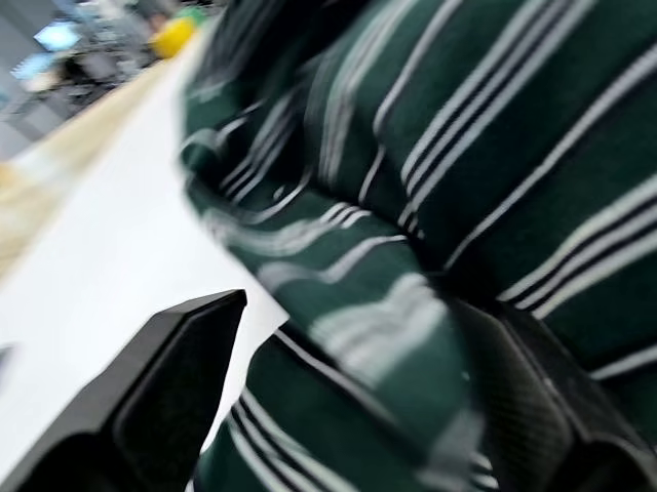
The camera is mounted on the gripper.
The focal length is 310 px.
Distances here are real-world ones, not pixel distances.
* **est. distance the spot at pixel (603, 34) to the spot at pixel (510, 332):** 3 in
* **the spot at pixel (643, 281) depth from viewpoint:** 3 in
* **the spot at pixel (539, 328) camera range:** 3 in
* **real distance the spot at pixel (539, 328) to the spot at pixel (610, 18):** 3 in
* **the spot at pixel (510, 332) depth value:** 3 in
